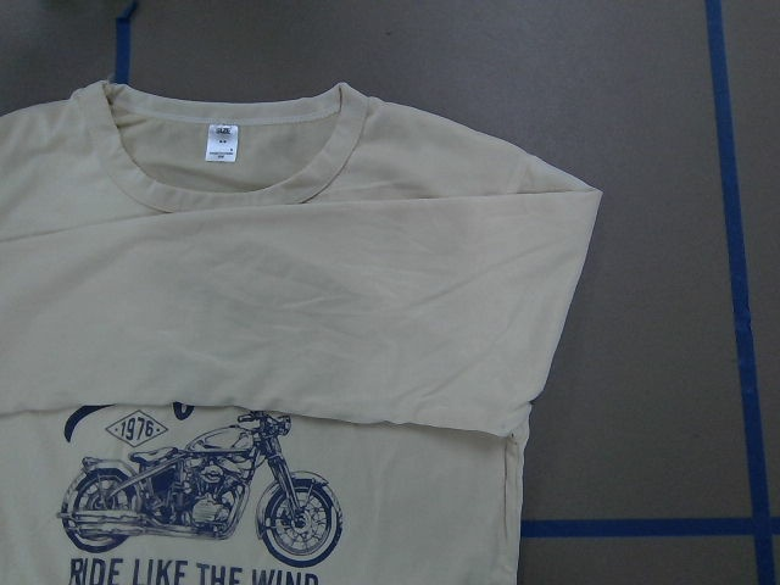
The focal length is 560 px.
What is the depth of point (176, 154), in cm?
38.0
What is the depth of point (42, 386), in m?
0.358
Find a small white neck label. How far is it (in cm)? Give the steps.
Location: (223, 137)
Edges: (220, 161), (224, 124)
Span in the image = √((224 - 220)² + (161 - 124)²) = 37 px
Physical span ≈ 2.5 cm
Depth = focal length · physical span / span in the image = 560 · 2.5 / 37 = 37.8 cm
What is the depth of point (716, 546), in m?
0.326
